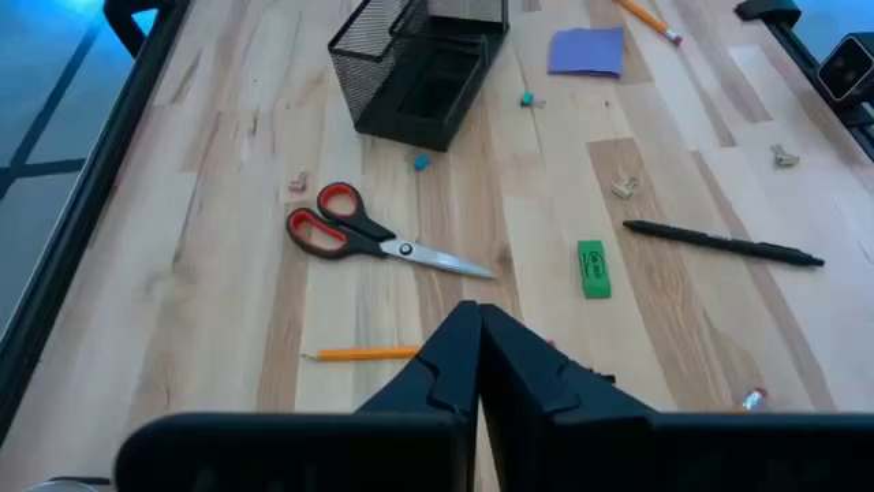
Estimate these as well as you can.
**Do you disagree or agree: the gripper isn't to the right of the scissors in the wrist camera image.**
disagree

**If the green eraser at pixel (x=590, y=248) started tipping sideways toward the scissors, which side of the green eraser, right or left as the camera sees it, would need a brace?**
left

**Would the test x > width / 2 evaluate to true for the green eraser?**
yes

